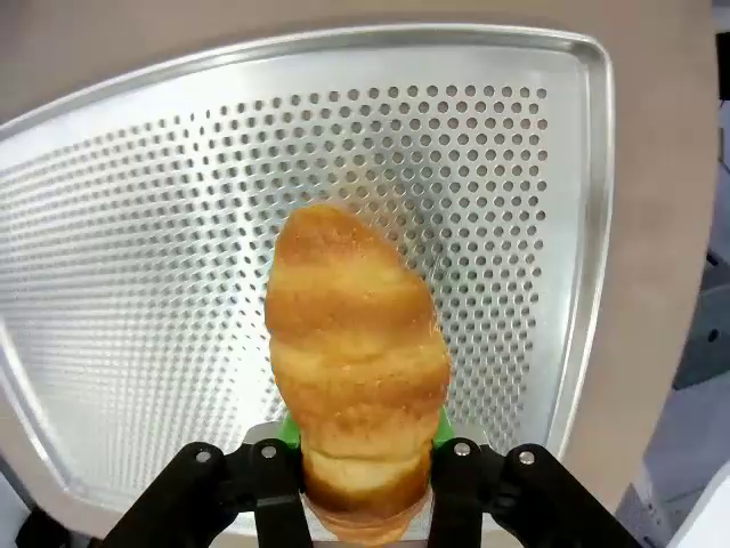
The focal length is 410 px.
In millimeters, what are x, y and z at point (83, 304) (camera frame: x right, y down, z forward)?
(-168, 13, 208)

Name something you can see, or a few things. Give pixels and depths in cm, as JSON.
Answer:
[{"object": "tray", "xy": [513, 171], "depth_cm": 17.3}, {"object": "bread", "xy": [356, 331], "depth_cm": 9.9}]

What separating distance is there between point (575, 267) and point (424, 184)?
8.5 centimetres

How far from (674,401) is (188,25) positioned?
181.9 centimetres

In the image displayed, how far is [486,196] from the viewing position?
0.579 feet

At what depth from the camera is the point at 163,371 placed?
22.3cm

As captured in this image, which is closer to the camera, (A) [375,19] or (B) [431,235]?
(A) [375,19]

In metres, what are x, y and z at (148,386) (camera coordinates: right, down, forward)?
(-0.134, 0.064, 0.228)

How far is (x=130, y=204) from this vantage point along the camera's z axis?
0.604 ft

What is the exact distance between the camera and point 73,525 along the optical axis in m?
0.326

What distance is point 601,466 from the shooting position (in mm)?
244

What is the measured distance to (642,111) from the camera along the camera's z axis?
156mm

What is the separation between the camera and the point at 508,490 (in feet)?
0.309

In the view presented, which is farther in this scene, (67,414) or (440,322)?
(67,414)

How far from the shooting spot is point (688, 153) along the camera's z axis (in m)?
0.161

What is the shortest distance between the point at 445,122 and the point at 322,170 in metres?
0.057

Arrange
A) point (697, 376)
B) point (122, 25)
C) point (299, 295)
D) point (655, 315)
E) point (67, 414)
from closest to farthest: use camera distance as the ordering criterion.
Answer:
point (299, 295) < point (122, 25) < point (655, 315) < point (67, 414) < point (697, 376)

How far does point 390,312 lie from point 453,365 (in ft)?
0.403
